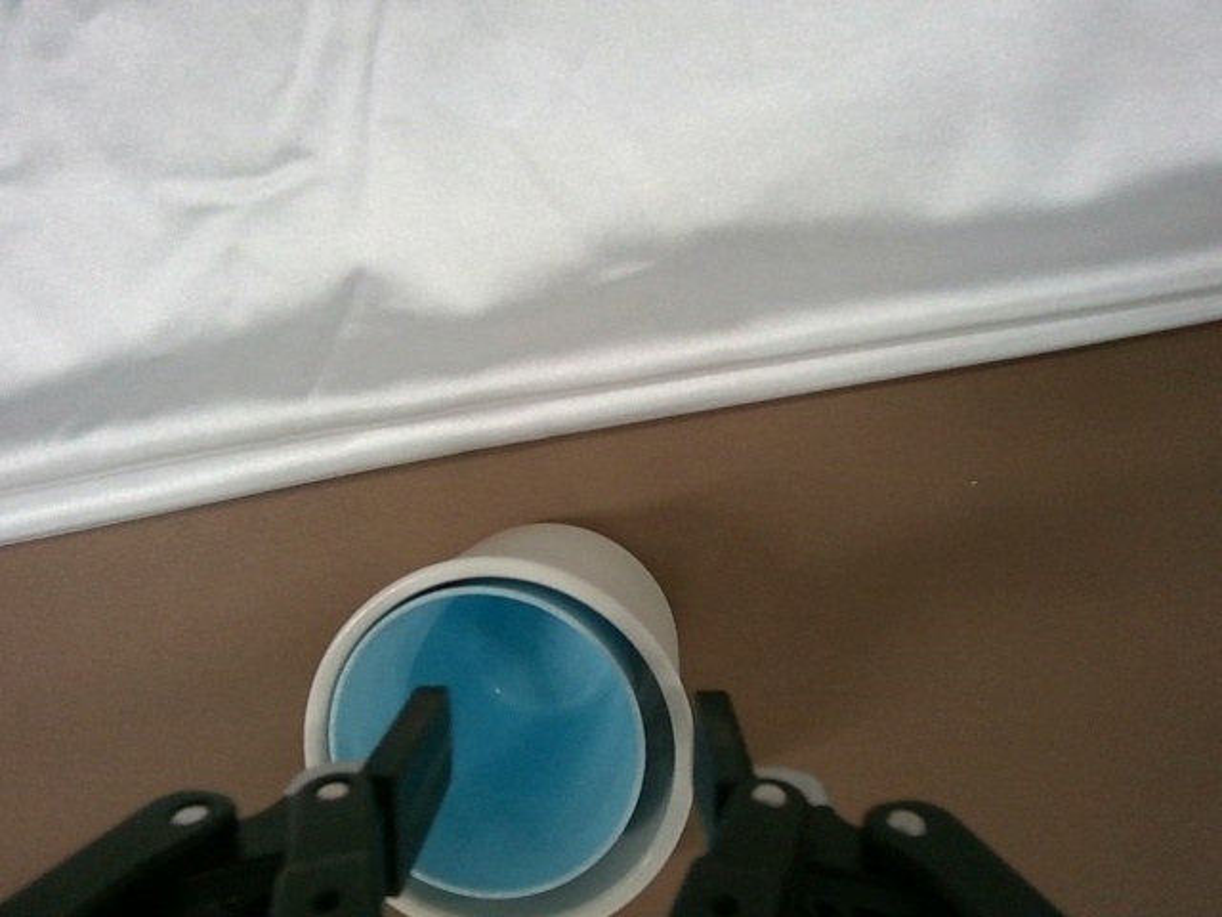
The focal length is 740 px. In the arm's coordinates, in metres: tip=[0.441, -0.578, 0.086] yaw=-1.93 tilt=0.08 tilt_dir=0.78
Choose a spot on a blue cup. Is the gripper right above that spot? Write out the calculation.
Blue cup: at (537, 673)
Spot straight below the gripper: (603, 644)
Offset right in the picture ≈ -0.023 m
Offset up in the picture ≈ -0.011 m
Picture right, in the arm's axes = (cos(yaw), sin(yaw)) = (cos(-1.93), sin(-1.93)) = (-0.352, -0.936)
Picture up, in the arm's axes = (-sin(yaw), cos(yaw)) = (0.936, -0.352)
Move = offset right × picture right + offset up × picture up = -0.023 × (-0.352, -0.936) + (-0.011) × (0.936, -0.352) = (-0.002, 0.025) m
Target = tip + move = (0.441, -0.578) + (-0.002, 0.025) = (0.439, -0.553) m
Length of the move = √((-0.002)² + 0.025²) = 0.025 m
Lined up (within 0.02 m)? 0.025 ≥ 0.02, so no
